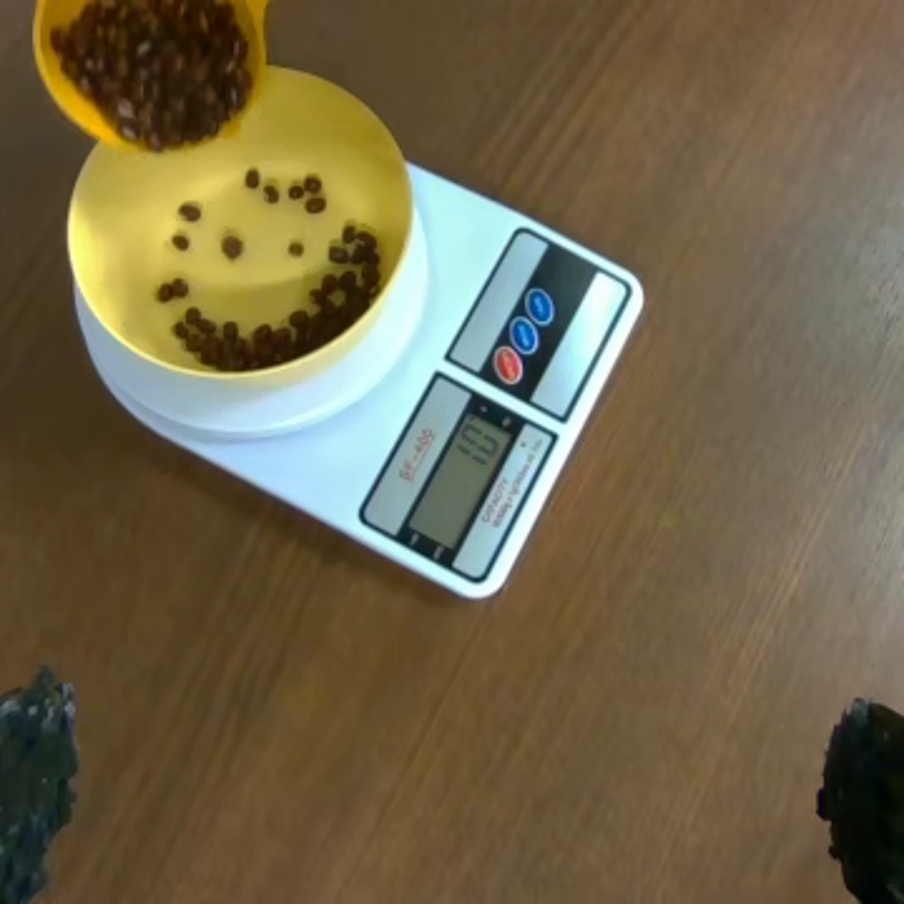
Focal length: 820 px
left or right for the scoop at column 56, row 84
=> left
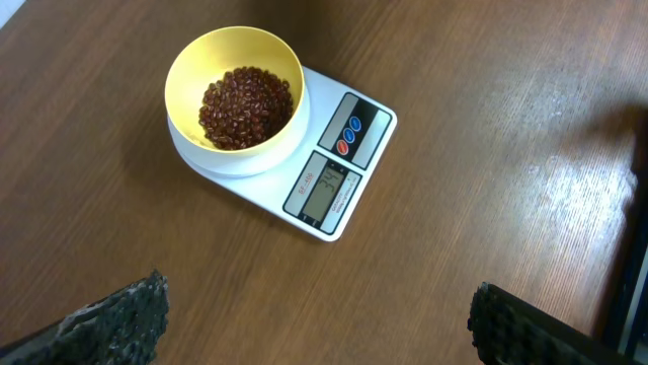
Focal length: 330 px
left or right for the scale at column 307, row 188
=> left
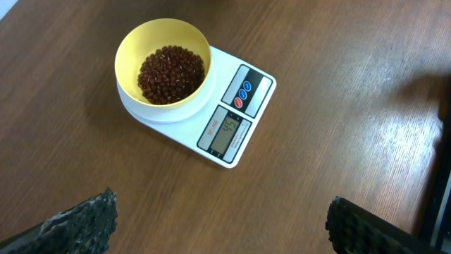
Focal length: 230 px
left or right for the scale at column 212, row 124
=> left
